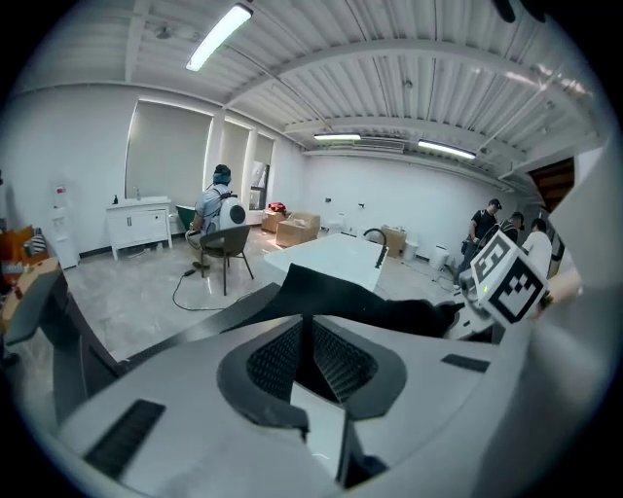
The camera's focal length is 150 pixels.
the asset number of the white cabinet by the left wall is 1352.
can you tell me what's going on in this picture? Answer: it's a fisheye view of a bright room with white walls, where one person sits on a chair on the left, a few others are gathered on the right, and part of a gripper fills the foreground.
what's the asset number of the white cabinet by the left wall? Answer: its asset number is 1352.
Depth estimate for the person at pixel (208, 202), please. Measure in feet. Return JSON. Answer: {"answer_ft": 3.8}
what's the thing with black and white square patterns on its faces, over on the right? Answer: it's a cube with printed markers on it.
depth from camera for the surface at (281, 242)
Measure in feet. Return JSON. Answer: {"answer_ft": 9.5}
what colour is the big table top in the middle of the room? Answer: white
